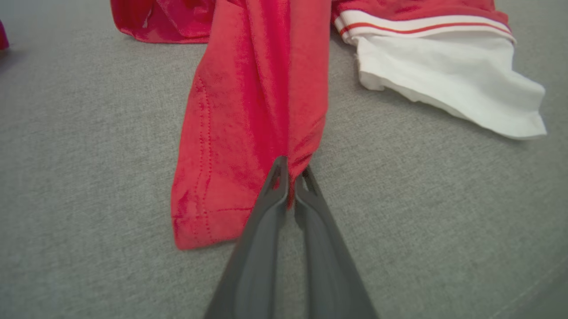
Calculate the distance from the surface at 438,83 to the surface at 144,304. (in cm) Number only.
20.6

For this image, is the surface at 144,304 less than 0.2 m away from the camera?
Yes.

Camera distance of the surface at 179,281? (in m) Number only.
0.092

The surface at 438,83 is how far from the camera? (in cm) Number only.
14.4

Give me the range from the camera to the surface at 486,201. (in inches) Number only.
4.5

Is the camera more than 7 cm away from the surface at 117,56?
Yes.

